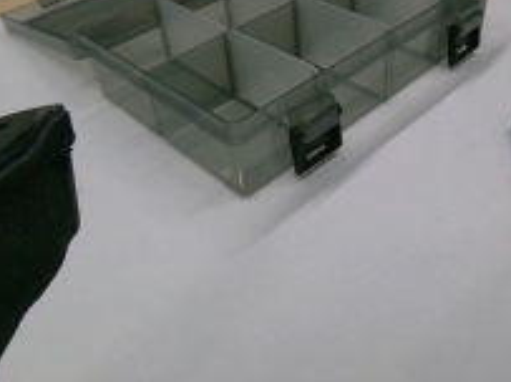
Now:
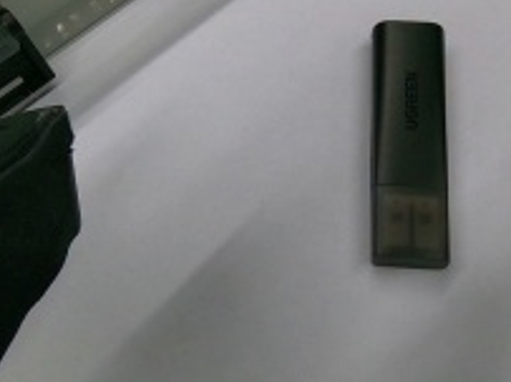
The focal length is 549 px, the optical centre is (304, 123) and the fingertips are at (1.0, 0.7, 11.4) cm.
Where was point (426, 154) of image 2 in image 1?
out of view
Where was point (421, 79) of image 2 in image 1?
out of view
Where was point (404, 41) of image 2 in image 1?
out of view
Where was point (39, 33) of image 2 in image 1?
[342, 119]
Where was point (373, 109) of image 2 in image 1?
out of view
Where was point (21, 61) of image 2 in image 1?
[332, 133]
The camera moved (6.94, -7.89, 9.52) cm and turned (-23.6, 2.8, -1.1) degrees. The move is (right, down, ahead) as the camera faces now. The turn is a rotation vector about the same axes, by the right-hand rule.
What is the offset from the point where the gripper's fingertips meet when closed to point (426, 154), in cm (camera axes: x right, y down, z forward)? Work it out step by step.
Same point in image 1: out of view, so can't triangulate
Estimated depth ≈ 12.3 cm
Right of the camera = (x − centre x) × depth / focal length = (426 − 304) × 12.3 / 549 = 2.7 cm
Down from the camera = (y − centre y) × depth / focal length = (154 − 123) × 12.3 / 549 = 0.7 cm
From the fingertips = (right, down, depth) − fingertips = (2.7, 0.7, 12.3) − (1.0, 0.7, 11.4) = (1.7, 0.0, 0.9) cm
Between the fingers? maybe
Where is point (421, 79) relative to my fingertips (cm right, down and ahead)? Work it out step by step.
Same point in image 1: out of view, so can't triangulate
Estimated depth ≈ 13.2 cm
Right of the camera = (x − centre x) × depth / focal length = (421 − 304) × 13.2 / 549 = 2.8 cm
Down from the camera = (y − centre y) × depth / focal length = (79 − 123) × 13.2 / 549 = -1.1 cm
From the fingertips = (right, down, depth) − fingertips = (2.8, -1.1, 13.2) − (1.0, 0.7, 11.4) = (1.8, -1.8, 1.8) cm
Between the fingers? no
